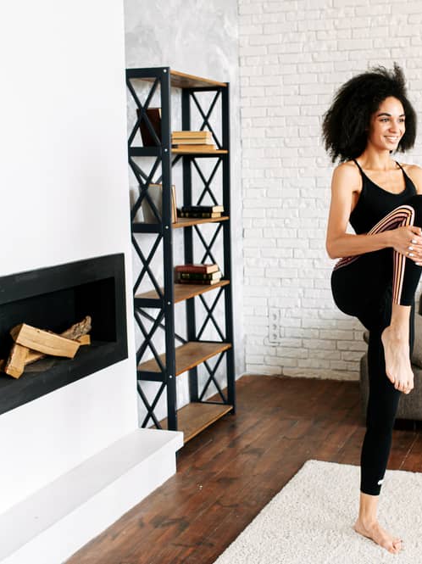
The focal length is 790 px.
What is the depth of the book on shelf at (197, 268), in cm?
426.6
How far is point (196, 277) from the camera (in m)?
4.270
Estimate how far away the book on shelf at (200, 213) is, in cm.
415.6
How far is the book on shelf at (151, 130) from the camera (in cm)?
377.3
